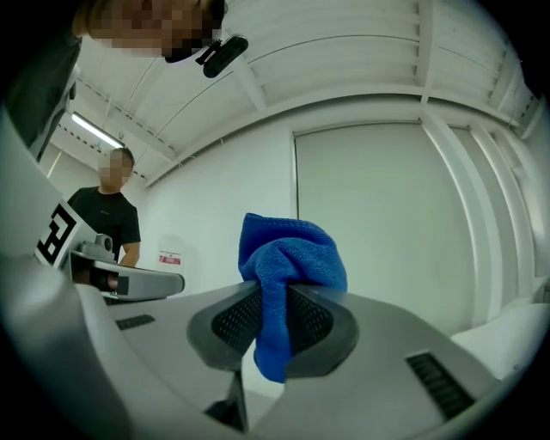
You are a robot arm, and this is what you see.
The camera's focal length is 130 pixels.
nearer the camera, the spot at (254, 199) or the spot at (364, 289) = The spot at (364, 289).
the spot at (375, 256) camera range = 74.0 centimeters.
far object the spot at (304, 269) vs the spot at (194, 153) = The spot at (194, 153).
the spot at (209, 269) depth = 102.0 centimeters.
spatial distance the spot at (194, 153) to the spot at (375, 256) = 276.4 centimeters.
